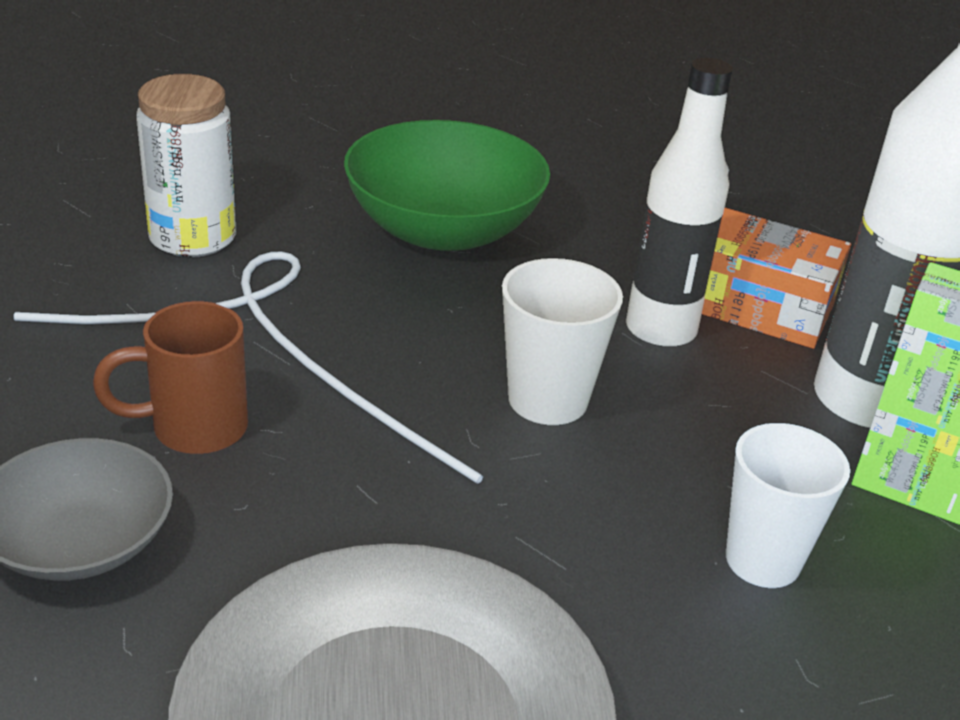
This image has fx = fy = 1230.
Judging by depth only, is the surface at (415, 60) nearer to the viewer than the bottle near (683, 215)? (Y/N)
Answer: N
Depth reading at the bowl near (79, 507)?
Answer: 81.1cm
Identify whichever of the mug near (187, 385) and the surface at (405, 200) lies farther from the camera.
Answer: the surface at (405, 200)
